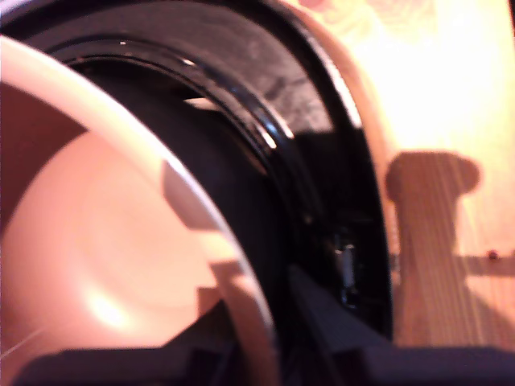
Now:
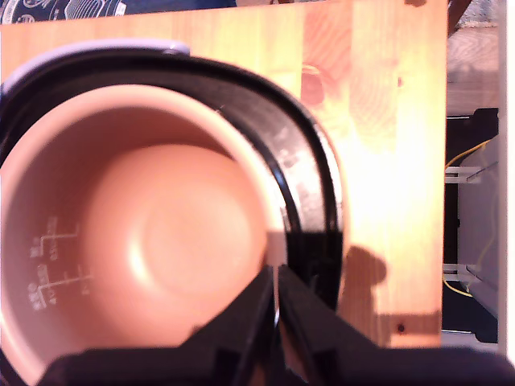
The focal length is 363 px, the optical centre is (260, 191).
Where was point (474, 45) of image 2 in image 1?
out of view
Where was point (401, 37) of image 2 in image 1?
out of view
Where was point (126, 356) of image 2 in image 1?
on the gripper
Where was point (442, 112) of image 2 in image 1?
out of view
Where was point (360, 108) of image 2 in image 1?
out of view
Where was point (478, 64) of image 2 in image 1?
out of view
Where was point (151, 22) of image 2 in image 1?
out of view
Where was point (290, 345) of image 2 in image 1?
on the gripper
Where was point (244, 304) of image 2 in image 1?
on the gripper
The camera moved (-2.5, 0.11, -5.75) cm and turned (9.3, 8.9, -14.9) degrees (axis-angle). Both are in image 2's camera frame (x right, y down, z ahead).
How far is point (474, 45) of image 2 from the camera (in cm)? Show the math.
Match in image 1: out of view, so can't triangulate
Depth ≈ 111.0 cm
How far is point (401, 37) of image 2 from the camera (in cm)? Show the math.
Match in image 1: out of view, so can't triangulate
Depth ≈ 35.0 cm
